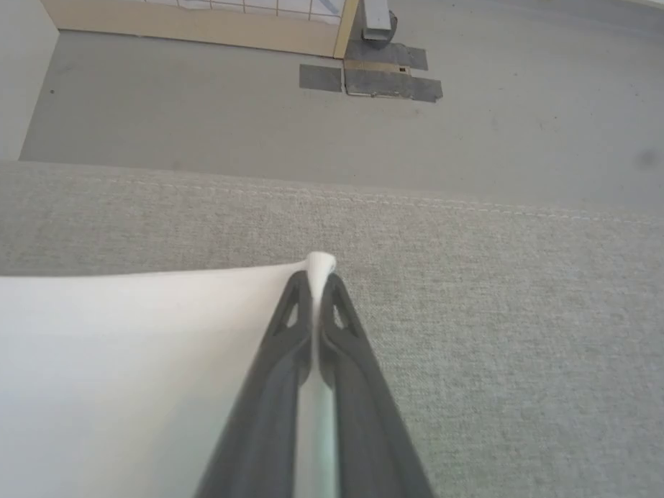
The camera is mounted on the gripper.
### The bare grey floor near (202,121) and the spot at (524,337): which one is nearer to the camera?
The spot at (524,337).

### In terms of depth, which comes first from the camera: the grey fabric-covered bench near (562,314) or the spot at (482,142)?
The grey fabric-covered bench near (562,314).

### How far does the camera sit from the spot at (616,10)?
Approximately 0.735 m.

